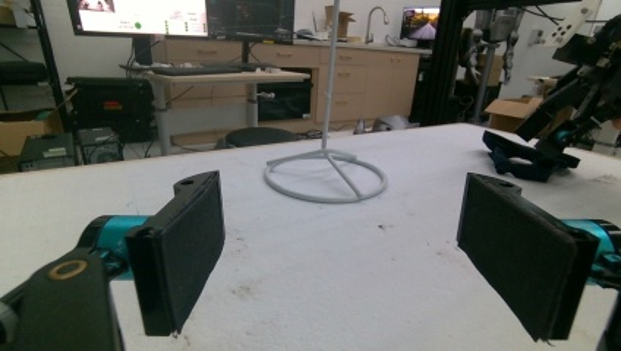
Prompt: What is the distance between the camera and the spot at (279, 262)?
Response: Around 22.0 centimeters

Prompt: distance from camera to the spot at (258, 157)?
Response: Around 42.0 centimeters

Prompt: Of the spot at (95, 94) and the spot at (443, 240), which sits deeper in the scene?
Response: The spot at (95, 94)

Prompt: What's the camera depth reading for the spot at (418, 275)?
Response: Around 21.3 centimeters

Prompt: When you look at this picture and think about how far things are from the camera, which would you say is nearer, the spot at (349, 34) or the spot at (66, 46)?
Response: The spot at (66, 46)

